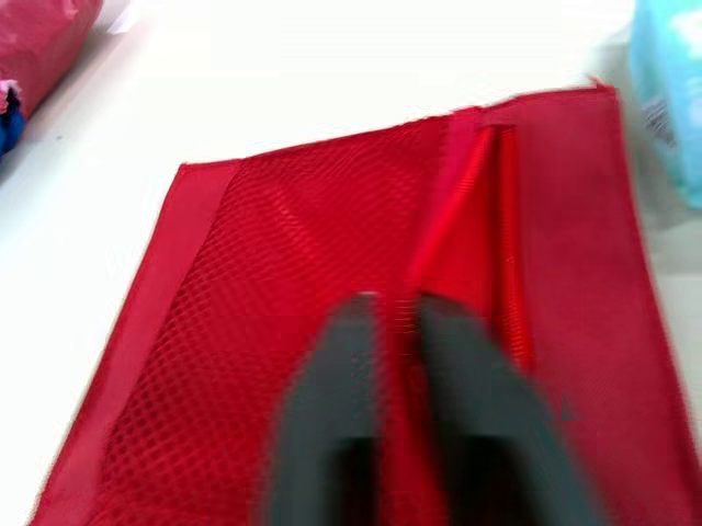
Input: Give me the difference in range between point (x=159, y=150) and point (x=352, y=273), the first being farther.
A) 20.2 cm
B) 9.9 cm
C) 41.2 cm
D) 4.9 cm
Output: B
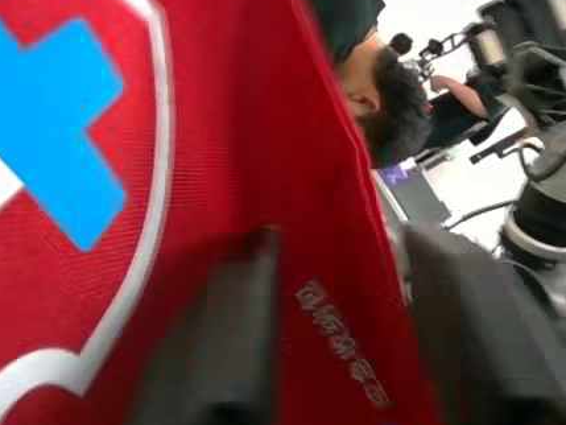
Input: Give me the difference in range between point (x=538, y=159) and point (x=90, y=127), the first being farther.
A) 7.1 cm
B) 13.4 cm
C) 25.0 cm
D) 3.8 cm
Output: C
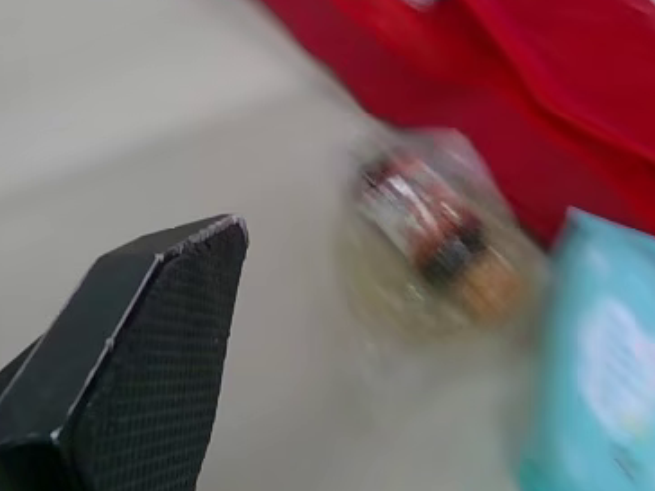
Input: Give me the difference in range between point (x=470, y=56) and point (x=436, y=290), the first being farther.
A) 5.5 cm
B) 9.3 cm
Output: A
